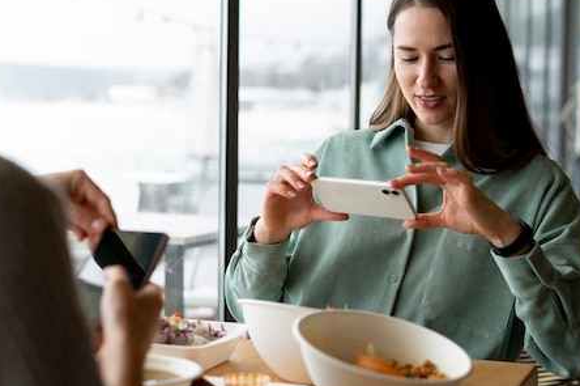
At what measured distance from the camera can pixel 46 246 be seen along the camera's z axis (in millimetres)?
764

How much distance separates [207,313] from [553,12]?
237 inches

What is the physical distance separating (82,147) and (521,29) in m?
4.97

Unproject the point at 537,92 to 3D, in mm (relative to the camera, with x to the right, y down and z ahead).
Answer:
(1795, -729, 7285)

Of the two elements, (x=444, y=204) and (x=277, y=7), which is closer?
(x=444, y=204)

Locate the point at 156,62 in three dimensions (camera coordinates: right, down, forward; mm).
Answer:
(-327, -319, 2453)

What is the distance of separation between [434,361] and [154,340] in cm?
44

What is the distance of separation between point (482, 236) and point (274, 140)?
4.29ft

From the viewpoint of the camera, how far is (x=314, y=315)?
1373mm

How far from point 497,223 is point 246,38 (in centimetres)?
135

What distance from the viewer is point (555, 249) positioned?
182 centimetres

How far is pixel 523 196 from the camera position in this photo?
6.23 ft

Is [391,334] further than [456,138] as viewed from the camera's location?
No

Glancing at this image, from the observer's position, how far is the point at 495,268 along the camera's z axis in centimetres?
187

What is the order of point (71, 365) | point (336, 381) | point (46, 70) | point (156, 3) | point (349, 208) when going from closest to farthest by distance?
point (71, 365) → point (336, 381) → point (349, 208) → point (46, 70) → point (156, 3)

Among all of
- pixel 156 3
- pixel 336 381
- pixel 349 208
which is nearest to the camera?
pixel 336 381

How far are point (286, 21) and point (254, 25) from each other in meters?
0.23

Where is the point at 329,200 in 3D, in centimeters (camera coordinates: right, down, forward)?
(7, 1, 171)

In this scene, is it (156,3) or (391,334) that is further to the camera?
(156,3)

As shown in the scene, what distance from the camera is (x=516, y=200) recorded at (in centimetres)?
190

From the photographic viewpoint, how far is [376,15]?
3.90m

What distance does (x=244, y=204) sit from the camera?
2885 mm

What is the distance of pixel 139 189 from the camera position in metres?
2.40
